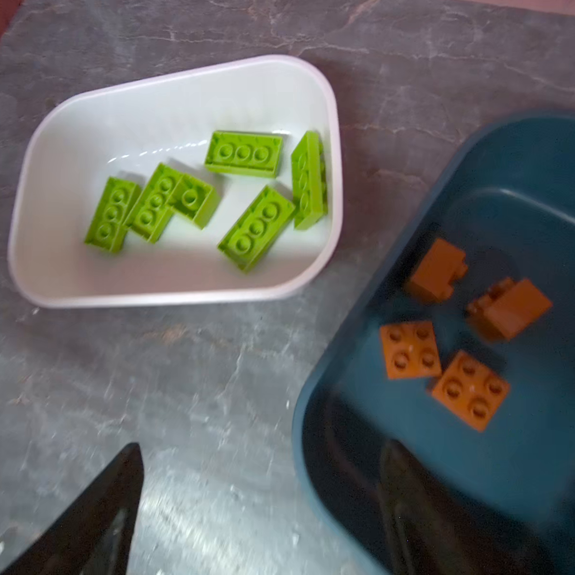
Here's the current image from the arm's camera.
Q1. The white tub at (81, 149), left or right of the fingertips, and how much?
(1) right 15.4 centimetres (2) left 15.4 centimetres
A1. 2

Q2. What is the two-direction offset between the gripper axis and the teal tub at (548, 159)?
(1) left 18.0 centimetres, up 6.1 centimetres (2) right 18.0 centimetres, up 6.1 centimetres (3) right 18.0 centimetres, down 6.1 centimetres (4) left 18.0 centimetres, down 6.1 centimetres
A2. 2

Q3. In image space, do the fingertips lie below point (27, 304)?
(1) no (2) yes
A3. 2

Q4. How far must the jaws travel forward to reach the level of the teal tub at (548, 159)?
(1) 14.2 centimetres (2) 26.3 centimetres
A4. 1

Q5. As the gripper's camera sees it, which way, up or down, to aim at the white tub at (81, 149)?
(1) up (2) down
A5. 1

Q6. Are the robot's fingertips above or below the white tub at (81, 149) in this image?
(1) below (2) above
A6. 1

